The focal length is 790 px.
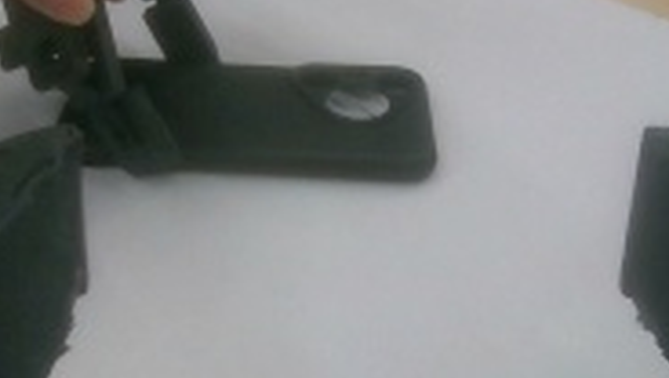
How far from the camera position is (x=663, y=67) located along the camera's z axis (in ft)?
1.368

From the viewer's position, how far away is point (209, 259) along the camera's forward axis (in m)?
0.290

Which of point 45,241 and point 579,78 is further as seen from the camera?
point 579,78

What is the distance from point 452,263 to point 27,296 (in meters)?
0.230

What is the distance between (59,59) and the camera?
0.279 meters

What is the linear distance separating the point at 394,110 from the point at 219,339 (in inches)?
5.60

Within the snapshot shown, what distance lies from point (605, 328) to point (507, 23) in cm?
22.6

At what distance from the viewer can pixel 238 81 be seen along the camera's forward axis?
14.67 inches

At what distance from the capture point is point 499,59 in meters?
0.418

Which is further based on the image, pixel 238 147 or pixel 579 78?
pixel 579 78

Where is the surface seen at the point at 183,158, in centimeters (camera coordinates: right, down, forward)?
(-6.3, -1.3, 32.6)

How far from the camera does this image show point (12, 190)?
0.254 ft

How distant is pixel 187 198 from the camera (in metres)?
0.317

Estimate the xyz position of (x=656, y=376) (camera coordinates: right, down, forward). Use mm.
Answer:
(100, 58, 260)

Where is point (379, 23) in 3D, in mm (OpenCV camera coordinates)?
(25, -94, 445)

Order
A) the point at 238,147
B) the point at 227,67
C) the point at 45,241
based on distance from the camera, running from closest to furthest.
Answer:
the point at 45,241 < the point at 238,147 < the point at 227,67

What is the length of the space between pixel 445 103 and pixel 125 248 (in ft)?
0.559

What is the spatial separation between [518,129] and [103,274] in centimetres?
19.6

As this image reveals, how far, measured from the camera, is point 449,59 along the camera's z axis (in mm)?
416

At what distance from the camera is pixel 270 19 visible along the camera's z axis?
44.2cm

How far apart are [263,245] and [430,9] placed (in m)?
0.222

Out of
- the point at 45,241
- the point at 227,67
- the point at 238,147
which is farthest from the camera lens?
the point at 227,67
